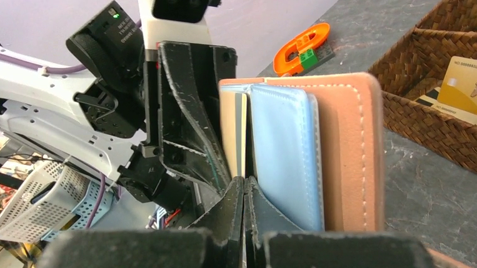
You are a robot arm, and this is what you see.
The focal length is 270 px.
Query: how far is the card holder at column 295, row 172 off the gripper centerline, left or right? [millimeters]
Result: 22 millimeters to the right
Query: how far is the brown woven divided basket at column 416, row 59 off the gripper centerline, left or right? [millimeters]
Result: 223 millimeters to the right
Query: Along the approach vector, what's the offset from the TCP to the brown woven divided basket at column 416, row 59? [millimeters]
Result: about 232 millimeters
Query: Say the depth of the card holder at column 295, row 172. [millimeters]
Result: about 114 millimeters
